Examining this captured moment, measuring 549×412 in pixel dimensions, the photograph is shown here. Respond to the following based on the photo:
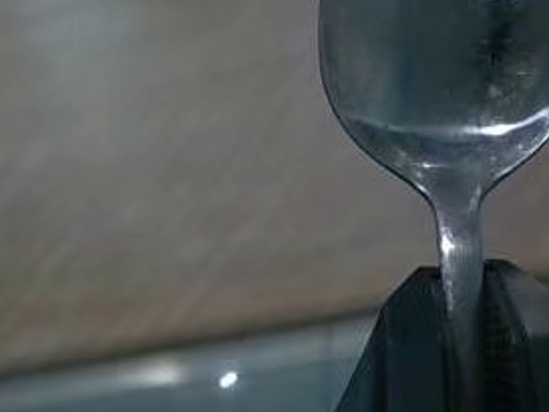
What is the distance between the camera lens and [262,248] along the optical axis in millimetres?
238

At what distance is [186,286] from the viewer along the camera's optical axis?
0.772 ft

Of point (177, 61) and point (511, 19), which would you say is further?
point (177, 61)

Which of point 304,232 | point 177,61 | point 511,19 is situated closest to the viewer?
point 511,19

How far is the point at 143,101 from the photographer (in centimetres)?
33.2

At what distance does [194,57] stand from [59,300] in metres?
0.138

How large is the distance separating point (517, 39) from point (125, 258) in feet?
0.532

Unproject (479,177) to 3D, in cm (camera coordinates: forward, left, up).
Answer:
(11.7, -2.9, 0.4)

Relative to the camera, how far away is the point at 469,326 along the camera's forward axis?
9.2cm

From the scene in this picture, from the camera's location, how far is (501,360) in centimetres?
8.3

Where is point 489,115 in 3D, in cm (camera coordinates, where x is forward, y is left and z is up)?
(11.7, -3.1, 1.3)

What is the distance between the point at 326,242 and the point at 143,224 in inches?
2.50

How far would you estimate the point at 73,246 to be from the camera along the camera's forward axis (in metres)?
0.266

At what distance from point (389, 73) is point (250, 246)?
4.93 inches

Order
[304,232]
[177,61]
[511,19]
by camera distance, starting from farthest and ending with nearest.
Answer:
[177,61]
[304,232]
[511,19]

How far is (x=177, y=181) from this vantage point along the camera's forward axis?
278 mm

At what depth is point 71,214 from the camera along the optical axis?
0.281 metres

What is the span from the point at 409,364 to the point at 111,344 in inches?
6.14

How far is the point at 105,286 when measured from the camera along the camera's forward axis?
246 mm

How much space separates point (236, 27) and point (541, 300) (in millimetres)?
289

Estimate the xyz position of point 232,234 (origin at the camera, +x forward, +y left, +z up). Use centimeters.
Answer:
(24.7, 1.2, -0.8)

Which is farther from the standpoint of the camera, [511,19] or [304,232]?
[304,232]
